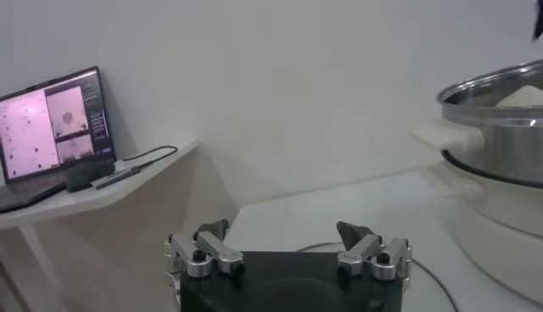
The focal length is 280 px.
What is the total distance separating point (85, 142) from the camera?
0.75 meters

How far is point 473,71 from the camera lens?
0.60 metres

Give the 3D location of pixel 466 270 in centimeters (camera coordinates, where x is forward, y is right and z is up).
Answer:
(35.9, 25.2, -14.3)

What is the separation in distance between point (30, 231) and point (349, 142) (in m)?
1.11

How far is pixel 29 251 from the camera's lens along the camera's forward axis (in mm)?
995

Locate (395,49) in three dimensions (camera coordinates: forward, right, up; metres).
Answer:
(0.612, 0.273, 0.244)

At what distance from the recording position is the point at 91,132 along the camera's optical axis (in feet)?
2.46

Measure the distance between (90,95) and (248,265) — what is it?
0.80m

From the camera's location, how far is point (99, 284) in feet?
3.21

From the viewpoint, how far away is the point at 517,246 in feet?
0.95

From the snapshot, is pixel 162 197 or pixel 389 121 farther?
pixel 162 197

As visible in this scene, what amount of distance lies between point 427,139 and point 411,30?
15.66 inches

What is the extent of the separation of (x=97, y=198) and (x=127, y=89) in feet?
1.43

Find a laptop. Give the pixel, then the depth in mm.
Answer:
(50, 127), 775 mm

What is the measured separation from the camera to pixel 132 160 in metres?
0.64

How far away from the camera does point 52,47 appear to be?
2.531 feet

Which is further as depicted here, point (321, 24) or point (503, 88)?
point (321, 24)
